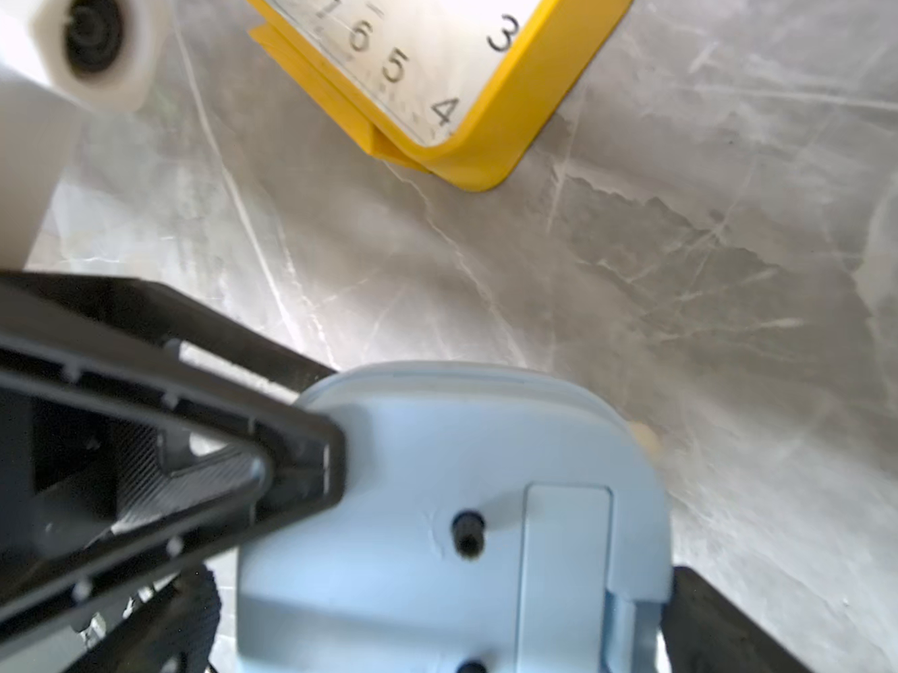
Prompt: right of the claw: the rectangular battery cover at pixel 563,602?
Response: Yes

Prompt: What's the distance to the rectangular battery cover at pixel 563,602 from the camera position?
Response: Roughly 8.6 centimetres from the viewpoint.

